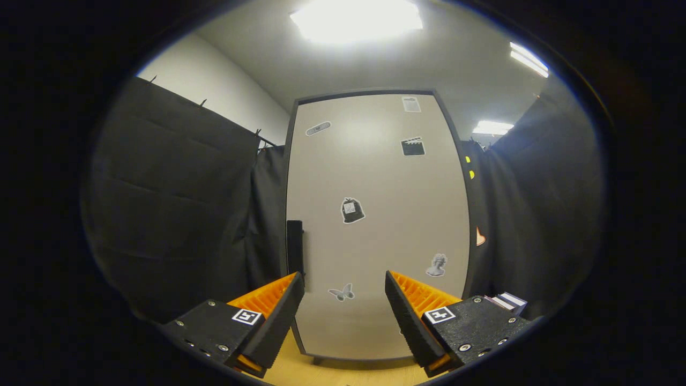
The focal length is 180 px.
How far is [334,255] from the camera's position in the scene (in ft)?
0.969

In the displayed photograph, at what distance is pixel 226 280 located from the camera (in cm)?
87.6

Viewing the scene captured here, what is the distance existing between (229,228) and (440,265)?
49.57 inches

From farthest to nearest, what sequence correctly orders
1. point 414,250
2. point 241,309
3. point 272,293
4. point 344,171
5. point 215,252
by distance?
point 215,252 > point 344,171 > point 414,250 > point 272,293 > point 241,309

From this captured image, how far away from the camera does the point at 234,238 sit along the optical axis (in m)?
1.000

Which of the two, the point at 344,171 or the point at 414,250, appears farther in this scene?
the point at 344,171

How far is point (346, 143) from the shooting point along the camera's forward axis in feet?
1.107

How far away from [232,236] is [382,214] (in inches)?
45.21

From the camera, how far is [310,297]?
11.12 inches

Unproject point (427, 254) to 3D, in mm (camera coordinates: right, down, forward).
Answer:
(148, 114, 261)

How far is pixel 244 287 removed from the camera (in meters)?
0.909

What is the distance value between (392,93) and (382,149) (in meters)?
0.193

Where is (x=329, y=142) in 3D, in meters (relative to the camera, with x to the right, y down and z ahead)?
(-0.030, -0.130, 0.346)

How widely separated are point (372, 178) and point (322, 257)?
7.46 inches

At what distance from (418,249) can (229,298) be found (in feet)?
4.430

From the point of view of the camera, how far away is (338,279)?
284 millimetres

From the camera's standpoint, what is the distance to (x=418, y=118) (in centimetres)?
31.2

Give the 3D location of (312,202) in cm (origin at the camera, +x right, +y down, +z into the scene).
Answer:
(-6.0, 1.2, 32.6)

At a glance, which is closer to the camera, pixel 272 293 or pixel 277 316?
pixel 277 316

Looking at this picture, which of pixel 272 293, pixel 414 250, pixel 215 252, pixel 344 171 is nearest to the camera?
pixel 272 293

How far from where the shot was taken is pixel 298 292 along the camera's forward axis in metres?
0.128

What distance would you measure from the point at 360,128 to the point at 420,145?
0.429ft

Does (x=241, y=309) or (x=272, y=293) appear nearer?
(x=241, y=309)
